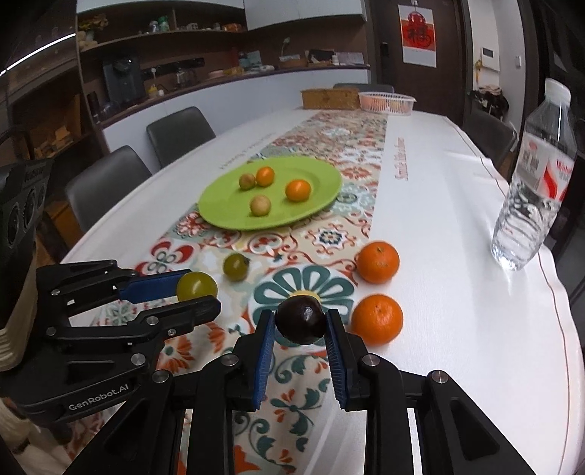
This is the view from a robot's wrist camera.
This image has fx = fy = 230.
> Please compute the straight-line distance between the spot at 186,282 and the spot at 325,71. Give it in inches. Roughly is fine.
Estimated: 80 in.
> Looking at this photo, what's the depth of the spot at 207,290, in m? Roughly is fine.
It's 0.14 m away.
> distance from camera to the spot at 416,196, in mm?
The spot at 416,196 sits about 311 mm away.
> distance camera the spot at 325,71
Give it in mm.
Looks like 1564 mm.
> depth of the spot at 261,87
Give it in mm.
Roughly 1703 mm from the viewpoint.
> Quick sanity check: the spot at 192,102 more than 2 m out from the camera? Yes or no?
no
